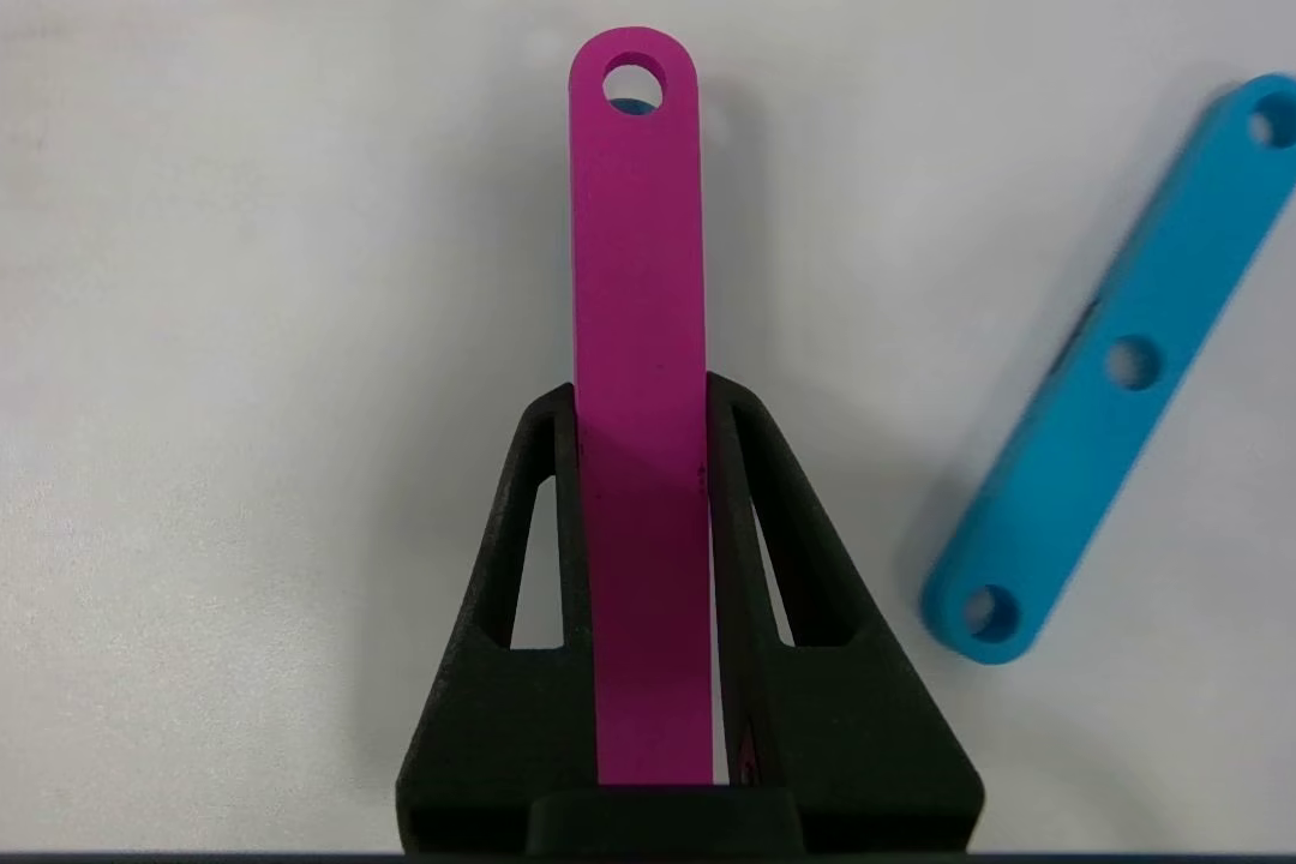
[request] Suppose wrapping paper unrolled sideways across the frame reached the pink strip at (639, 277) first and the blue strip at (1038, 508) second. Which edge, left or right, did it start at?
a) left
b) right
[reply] a) left
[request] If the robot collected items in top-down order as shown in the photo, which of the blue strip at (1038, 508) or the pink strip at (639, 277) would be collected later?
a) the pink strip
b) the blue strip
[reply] b) the blue strip
